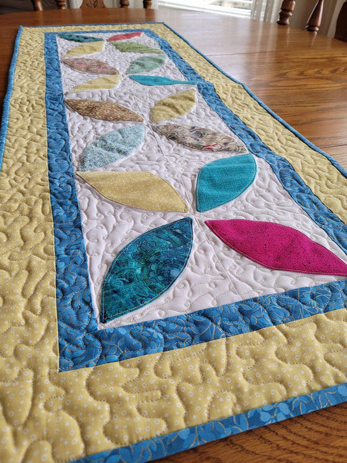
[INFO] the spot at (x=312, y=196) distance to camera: 59.2 cm
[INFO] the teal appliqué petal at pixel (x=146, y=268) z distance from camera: 50.6 cm
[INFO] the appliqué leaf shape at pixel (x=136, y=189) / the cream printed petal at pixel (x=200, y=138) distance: 14.0 cm
